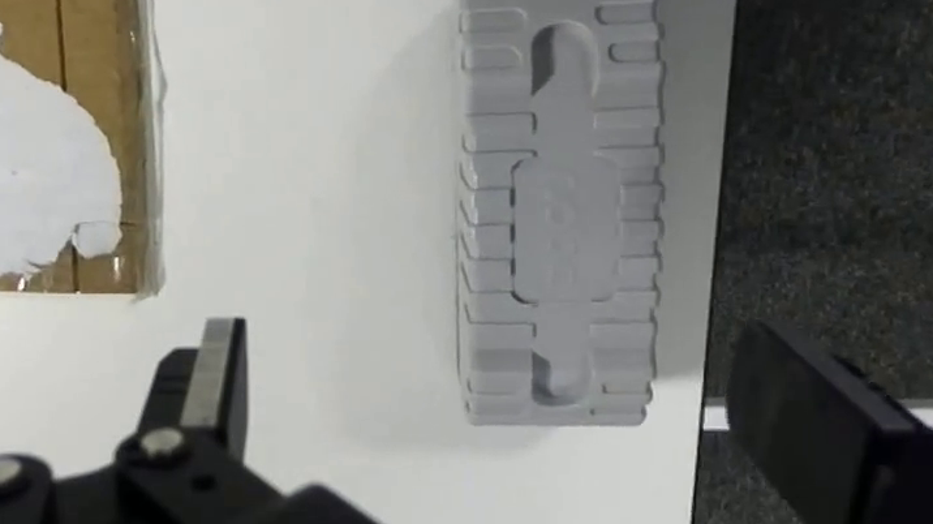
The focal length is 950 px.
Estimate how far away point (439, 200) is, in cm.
33.0
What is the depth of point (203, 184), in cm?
33.7
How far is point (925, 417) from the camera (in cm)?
117.4
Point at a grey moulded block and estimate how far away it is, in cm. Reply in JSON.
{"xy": [563, 72], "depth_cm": 26.3}
